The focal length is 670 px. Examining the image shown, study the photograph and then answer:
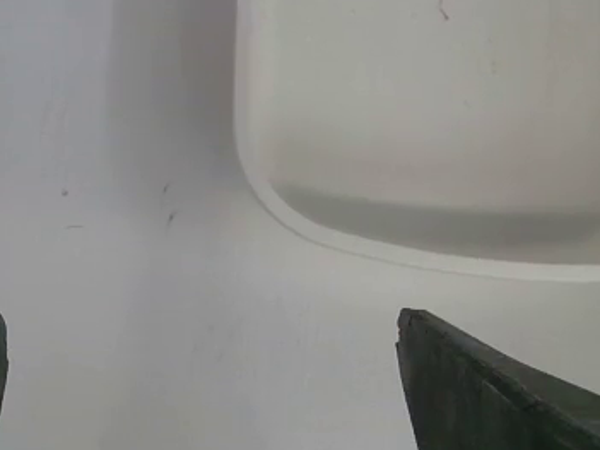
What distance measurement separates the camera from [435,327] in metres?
0.132

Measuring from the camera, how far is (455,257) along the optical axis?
12.99 inches

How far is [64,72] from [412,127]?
0.721 ft

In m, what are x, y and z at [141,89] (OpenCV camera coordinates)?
(-0.099, -0.084, 0.406)

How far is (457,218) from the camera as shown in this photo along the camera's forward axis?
1.376ft

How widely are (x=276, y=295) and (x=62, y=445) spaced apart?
0.148m

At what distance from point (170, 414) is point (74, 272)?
0.099 m

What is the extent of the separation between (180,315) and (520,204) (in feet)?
0.715

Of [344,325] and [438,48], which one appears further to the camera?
[438,48]

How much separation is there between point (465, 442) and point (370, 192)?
30.5cm

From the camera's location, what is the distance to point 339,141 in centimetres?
41.9

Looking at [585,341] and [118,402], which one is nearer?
[118,402]

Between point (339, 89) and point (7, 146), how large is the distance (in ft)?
0.681

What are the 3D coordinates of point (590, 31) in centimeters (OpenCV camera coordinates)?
(18.7, -12.5, 46.2)

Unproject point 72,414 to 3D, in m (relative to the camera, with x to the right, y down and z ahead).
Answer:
(-0.128, 0.107, 0.358)

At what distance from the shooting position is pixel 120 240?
0.384m

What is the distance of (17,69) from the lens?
39.6 centimetres

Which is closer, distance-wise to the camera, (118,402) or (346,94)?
(118,402)

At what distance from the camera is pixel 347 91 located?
0.427 meters

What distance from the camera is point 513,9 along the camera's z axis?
1.501 ft

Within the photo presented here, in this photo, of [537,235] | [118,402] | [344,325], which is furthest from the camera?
[537,235]

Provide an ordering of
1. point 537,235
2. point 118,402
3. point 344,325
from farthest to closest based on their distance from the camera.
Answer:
point 537,235
point 344,325
point 118,402

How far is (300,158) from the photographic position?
412 millimetres
